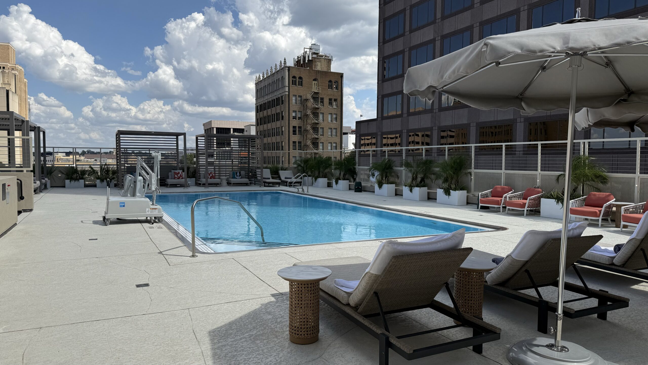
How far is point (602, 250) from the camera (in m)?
5.094
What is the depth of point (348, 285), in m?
3.549
